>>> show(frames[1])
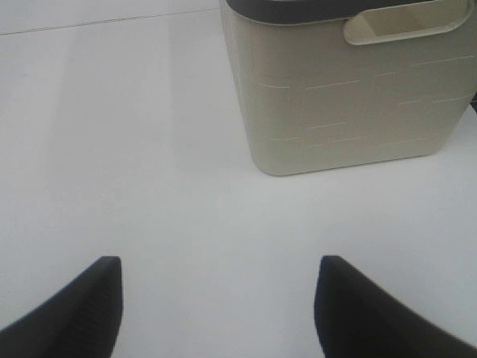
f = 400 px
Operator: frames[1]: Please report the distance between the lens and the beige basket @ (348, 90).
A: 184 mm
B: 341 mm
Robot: B
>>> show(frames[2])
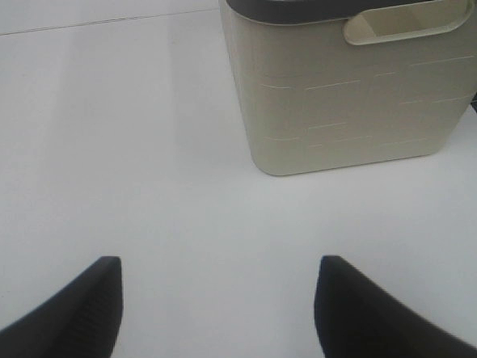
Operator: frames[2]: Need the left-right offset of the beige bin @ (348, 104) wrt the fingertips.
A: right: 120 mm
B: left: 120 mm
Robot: A
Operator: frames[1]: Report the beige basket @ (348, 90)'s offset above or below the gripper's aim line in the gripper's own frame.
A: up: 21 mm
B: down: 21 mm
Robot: A
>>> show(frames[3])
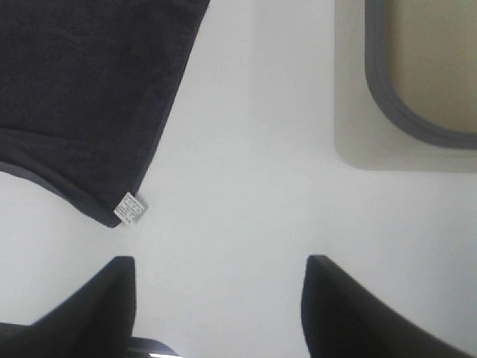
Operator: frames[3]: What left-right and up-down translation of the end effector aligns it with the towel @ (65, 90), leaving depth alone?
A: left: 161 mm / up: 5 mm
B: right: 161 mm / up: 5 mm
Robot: A
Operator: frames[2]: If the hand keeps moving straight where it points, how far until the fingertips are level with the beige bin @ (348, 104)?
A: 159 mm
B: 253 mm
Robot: B
